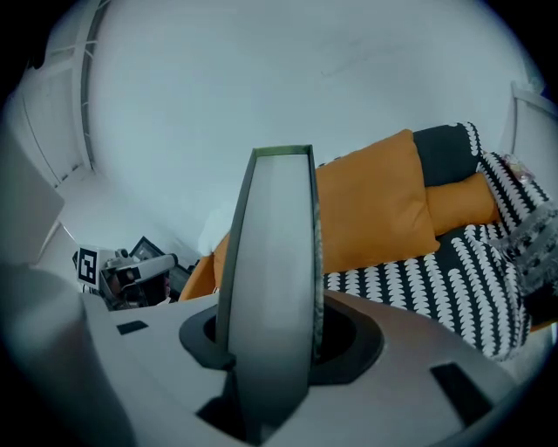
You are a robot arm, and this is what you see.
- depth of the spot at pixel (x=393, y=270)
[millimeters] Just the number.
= 322
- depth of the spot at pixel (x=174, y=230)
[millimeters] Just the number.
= 1476
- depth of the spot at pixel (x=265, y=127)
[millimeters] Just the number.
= 453
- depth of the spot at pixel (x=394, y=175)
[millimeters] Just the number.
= 275
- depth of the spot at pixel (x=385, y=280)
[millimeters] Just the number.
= 320
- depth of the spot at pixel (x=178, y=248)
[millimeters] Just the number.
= 1976
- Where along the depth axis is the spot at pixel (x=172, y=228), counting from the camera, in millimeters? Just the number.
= 1442
